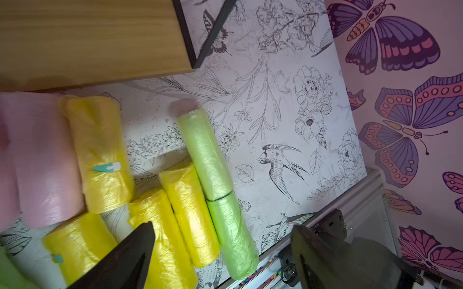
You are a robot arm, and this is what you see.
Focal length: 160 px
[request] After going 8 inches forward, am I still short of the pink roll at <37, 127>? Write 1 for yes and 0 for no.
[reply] 0
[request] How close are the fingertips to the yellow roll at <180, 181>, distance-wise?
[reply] 5.9 inches
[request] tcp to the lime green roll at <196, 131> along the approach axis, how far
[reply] 6.4 inches
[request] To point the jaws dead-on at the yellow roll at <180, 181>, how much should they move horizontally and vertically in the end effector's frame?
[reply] left by 2.4 inches and down by 2.5 inches
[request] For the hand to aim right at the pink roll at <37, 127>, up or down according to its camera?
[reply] up
